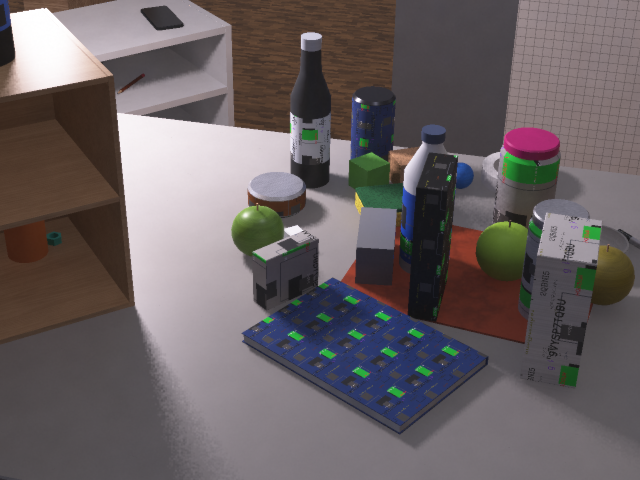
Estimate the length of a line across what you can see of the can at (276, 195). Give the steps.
Physical size ≈ 8.2 cm
Edge pixels: (248, 195), (305, 195)
Size in pixels = 305 - 248 = 57 px
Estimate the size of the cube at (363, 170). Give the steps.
Physical size ≈ 6.0 cm
Edge pixels: (349, 173), (389, 166)
Size in pixels = sqrt((389 - 349)^2 + (173 - 166)^2) = 41 px
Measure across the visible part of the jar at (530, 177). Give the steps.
Physical size ≈ 7.7 cm
Edge pixels: (498, 174), (556, 181)
Size in pixels = sqrt((556 - 498)^2 + (181 - 174)^2) = 58 px
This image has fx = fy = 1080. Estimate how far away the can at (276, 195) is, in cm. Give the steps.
Depth = focal length * physical size / size in pixels = 1080 * 8.2 / 57 = 155.4 cm
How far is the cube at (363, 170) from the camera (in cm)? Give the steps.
Depth = focal length * physical size / size in pixels = 1080 * 6.0 / 41 = 158.0 cm
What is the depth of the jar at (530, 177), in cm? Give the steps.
Depth = focal length * physical size / size in pixels = 1080 * 7.7 / 58 = 143.4 cm
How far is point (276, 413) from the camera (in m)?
1.197
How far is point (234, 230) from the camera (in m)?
1.444
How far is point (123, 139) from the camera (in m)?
1.768
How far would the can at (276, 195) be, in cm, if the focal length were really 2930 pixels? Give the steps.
Depth = focal length * physical size / size in pixels = 2930 * 8.2 / 57 = 421.5 cm
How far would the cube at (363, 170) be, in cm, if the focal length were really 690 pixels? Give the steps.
Depth = focal length * physical size / size in pixels = 690 * 6.0 / 41 = 101.0 cm
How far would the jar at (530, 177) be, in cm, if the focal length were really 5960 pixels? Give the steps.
Depth = focal length * physical size / size in pixels = 5960 * 7.7 / 58 = 791.2 cm
